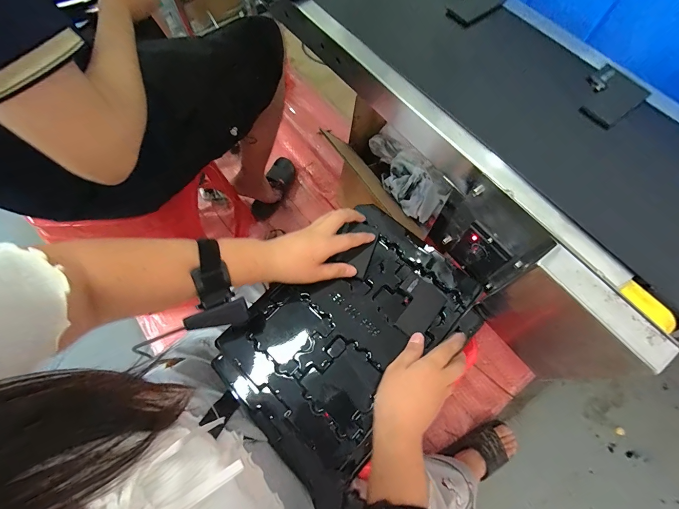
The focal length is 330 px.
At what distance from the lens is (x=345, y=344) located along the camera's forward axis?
1.377 feet

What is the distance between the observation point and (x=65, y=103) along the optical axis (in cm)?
32.6

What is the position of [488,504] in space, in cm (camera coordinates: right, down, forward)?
(40.6, 68.1, 89.6)

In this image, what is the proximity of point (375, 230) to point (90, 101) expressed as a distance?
35.5 cm

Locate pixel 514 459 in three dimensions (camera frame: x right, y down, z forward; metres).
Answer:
(0.503, 0.590, 0.945)

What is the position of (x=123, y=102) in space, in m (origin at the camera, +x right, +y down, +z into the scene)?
(-0.227, -0.160, 0.346)

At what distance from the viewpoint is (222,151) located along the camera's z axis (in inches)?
27.67

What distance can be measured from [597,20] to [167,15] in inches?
74.57

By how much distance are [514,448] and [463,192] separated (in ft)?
2.75

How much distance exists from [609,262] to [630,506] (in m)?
1.06

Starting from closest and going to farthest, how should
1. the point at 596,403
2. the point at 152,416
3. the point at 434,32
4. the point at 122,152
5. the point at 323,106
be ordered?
1. the point at 152,416
2. the point at 122,152
3. the point at 434,32
4. the point at 596,403
5. the point at 323,106

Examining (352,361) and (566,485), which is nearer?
(352,361)

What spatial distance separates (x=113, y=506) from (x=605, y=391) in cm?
129.7

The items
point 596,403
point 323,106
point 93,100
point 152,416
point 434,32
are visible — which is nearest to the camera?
point 152,416

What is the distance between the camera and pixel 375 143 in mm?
963

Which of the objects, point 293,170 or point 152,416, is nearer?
point 152,416

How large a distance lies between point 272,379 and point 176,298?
151 mm

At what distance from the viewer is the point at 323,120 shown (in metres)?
1.42

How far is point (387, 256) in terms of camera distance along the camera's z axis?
46.8cm

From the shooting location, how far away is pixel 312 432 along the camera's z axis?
38.3 centimetres

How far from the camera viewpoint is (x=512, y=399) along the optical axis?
3.193ft

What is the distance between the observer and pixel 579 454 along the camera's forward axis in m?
0.93

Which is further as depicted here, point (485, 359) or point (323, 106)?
point (323, 106)
